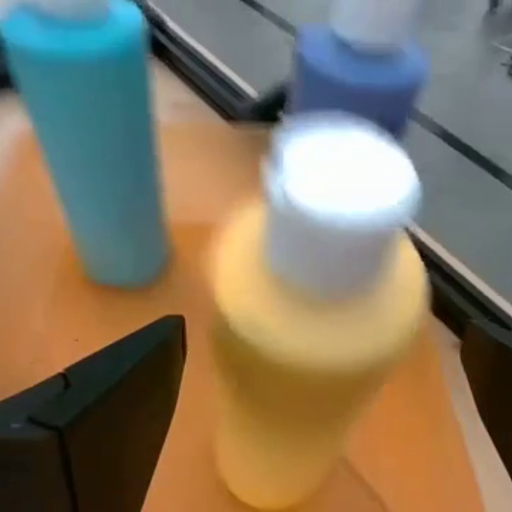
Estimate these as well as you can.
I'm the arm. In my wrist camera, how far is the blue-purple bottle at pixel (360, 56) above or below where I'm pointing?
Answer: up: 6.5cm
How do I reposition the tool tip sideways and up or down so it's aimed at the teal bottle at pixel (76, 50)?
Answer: left: 8.0cm / up: 6.7cm
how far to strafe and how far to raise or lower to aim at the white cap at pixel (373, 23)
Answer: right: 1.9cm / up: 7.5cm
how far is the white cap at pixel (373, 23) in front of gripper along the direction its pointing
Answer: 7.6cm
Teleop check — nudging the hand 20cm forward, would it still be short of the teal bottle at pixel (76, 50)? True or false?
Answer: false
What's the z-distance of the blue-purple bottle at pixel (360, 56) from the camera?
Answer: 16.2cm
